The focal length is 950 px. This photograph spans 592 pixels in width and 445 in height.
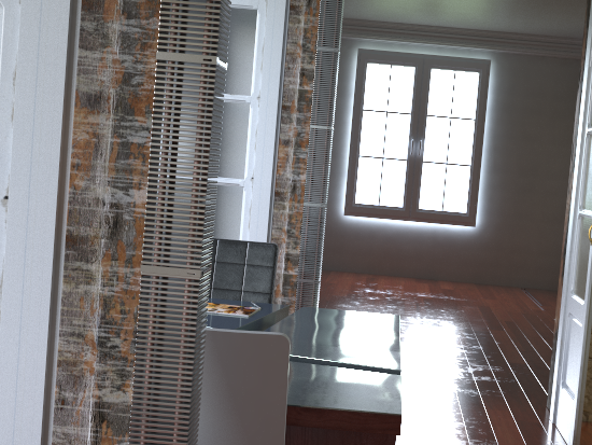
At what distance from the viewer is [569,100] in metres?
11.1

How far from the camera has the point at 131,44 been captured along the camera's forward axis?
1822mm

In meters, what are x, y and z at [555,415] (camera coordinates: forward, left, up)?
(5.07, -1.41, -1.05)

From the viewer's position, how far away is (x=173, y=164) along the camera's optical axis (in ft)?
5.91

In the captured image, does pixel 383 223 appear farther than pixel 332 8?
Yes

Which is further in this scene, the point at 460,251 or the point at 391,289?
the point at 460,251

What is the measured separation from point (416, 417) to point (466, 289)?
5.84 meters

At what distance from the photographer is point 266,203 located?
497 cm

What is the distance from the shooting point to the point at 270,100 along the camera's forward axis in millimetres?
4932

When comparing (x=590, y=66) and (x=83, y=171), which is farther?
(x=590, y=66)

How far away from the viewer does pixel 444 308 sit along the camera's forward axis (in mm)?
9086

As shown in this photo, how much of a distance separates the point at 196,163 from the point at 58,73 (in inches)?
12.5

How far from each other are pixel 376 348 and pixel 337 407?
0.88m

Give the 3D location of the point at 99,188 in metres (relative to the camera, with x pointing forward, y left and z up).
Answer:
(1.85, 0.37, 0.07)

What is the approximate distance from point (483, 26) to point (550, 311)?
3.44m

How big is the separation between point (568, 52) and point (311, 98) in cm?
702

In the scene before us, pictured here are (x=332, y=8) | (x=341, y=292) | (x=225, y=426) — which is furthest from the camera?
(x=341, y=292)

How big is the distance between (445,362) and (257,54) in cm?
272

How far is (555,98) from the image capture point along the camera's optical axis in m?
11.2

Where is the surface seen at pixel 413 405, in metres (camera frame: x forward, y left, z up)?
(5.29, -0.66, -1.02)

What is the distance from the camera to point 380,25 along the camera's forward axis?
11.2 m

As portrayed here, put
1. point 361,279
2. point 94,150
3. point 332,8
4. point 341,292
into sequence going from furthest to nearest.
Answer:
point 361,279
point 341,292
point 332,8
point 94,150

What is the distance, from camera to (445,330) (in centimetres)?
786
